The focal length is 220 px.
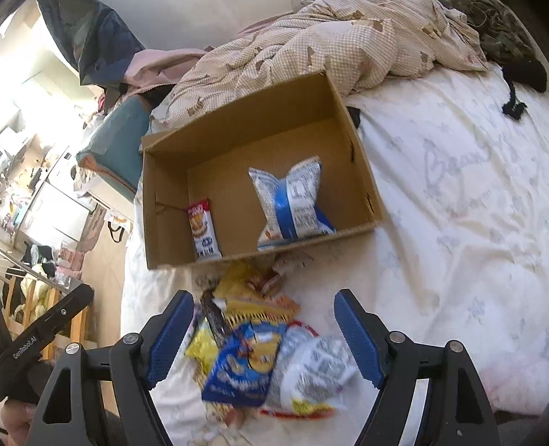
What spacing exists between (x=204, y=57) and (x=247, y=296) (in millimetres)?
757

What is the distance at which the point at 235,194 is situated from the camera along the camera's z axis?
336mm

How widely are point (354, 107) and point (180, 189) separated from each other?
1.167ft

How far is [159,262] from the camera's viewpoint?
273 mm

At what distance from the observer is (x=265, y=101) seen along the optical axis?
0.819 ft

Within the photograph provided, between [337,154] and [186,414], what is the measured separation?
1.361 feet

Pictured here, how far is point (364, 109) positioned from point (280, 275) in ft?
1.118

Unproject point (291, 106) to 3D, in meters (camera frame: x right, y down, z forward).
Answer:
(0.024, -0.154, 0.267)

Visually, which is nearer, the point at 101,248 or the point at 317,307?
the point at 317,307

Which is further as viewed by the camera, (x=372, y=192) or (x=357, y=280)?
(x=357, y=280)

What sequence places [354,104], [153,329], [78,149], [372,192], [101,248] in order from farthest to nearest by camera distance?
1. [101,248]
2. [78,149]
3. [354,104]
4. [372,192]
5. [153,329]

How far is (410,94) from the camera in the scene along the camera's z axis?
0.339m

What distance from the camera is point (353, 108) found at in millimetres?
362

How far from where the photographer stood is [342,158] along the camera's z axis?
0.952 feet

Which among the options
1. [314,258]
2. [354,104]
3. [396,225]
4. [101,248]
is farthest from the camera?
[101,248]

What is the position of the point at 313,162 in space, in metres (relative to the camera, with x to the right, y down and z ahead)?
(0.046, -0.071, 0.257)

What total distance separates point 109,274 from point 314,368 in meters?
1.668

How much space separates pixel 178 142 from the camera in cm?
29.1

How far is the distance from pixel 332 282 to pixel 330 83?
0.227 m

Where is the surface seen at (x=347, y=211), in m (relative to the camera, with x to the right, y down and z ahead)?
(0.094, -0.015, 0.277)

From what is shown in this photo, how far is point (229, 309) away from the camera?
0.625 feet

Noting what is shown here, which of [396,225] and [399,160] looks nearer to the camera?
[396,225]

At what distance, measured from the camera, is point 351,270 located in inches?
9.58
